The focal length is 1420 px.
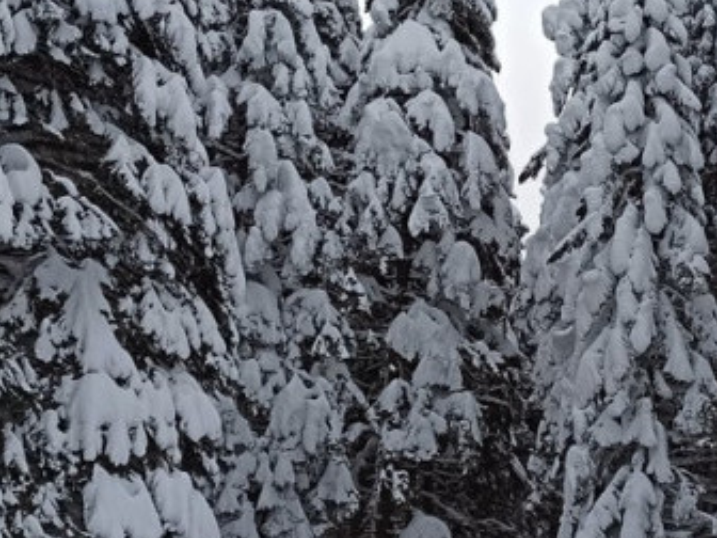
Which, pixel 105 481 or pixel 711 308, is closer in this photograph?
pixel 105 481

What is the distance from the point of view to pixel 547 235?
25051mm

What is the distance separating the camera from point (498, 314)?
30.0 meters

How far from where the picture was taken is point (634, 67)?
22983 millimetres

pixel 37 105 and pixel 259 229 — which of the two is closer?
pixel 37 105

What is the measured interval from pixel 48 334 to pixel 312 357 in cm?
1377

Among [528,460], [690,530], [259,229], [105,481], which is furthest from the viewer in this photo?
[528,460]

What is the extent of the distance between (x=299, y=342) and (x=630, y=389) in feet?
27.5

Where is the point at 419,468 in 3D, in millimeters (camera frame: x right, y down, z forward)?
(1235, 4049, 28724)

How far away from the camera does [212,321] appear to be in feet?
53.1

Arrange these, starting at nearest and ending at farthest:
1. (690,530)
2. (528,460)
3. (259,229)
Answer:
(690,530), (259,229), (528,460)

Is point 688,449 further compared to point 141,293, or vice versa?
point 688,449

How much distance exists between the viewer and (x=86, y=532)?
1411cm

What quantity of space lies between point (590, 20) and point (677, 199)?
12.7 feet

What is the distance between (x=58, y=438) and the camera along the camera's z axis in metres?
14.3

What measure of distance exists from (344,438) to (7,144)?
1555 centimetres

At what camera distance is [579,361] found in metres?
22.9

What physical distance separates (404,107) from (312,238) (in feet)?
14.3

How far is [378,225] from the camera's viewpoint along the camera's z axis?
29238 millimetres

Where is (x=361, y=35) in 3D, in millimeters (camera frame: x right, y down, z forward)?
(98, -5709, 34963)

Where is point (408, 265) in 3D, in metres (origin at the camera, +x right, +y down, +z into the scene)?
(1.08, -0.07, 30.30)

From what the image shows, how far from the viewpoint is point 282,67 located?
91.5 ft

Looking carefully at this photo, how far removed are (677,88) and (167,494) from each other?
11.7 m
